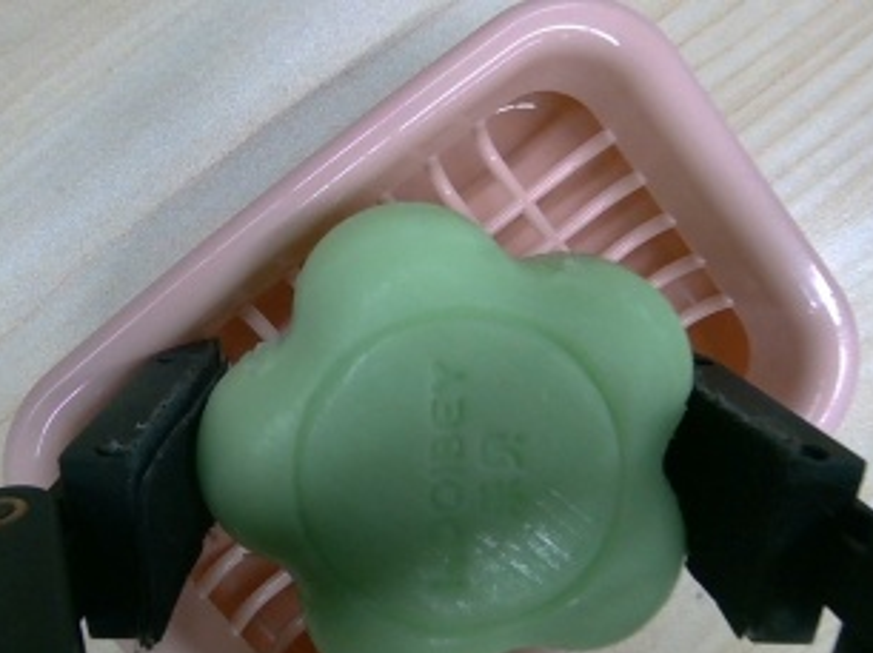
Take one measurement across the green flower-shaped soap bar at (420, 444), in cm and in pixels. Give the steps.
True span ≈ 5.6 cm
Edge pixels: (201, 444), (663, 444)
Span in the image = 663 − 201 = 462 px
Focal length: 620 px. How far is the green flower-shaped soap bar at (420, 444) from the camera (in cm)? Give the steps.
Distance = focal length × true span ÷ span in the image = 620 × 5.6 ÷ 462 = 7.5 cm
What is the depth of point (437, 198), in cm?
11.4
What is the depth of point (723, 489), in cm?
7.7
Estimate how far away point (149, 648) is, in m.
0.071
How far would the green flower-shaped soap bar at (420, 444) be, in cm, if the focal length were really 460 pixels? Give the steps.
Distance = focal length × true span ÷ span in the image = 460 × 5.6 ÷ 462 = 5.6 cm
